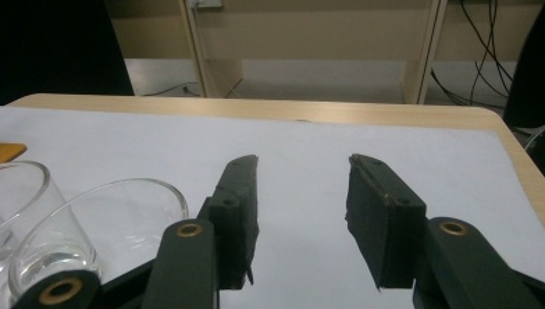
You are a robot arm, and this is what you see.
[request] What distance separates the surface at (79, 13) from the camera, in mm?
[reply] 1273 mm
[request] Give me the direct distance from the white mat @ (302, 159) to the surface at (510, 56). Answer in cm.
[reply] 152 cm
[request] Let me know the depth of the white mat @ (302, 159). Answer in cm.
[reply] 31 cm
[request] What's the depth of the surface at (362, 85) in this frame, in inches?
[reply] 82 in
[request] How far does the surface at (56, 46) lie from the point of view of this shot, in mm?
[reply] 1319 mm
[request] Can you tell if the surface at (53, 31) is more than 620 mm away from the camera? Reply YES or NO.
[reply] YES
